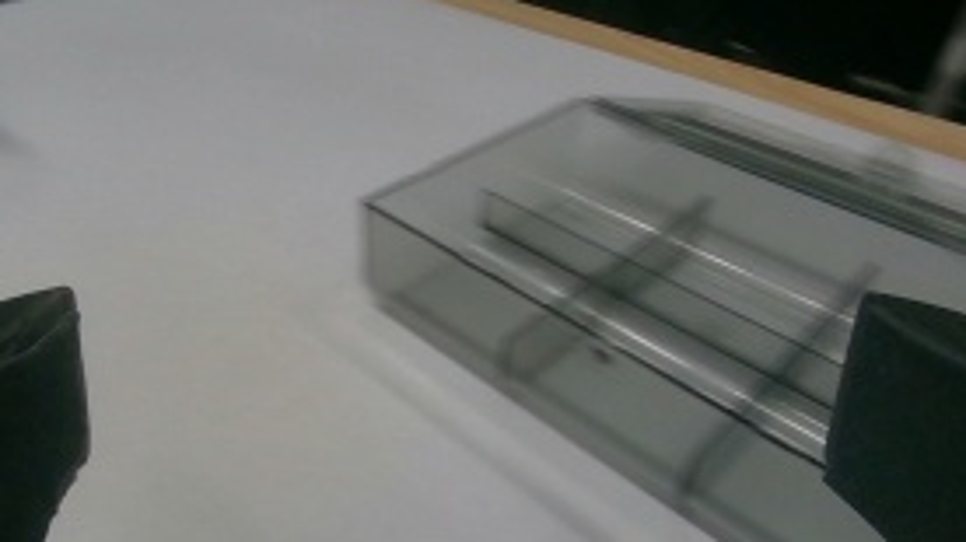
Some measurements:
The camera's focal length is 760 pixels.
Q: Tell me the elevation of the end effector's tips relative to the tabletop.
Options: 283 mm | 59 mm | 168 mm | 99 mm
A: 99 mm
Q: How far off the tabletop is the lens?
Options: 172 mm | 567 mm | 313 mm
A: 172 mm
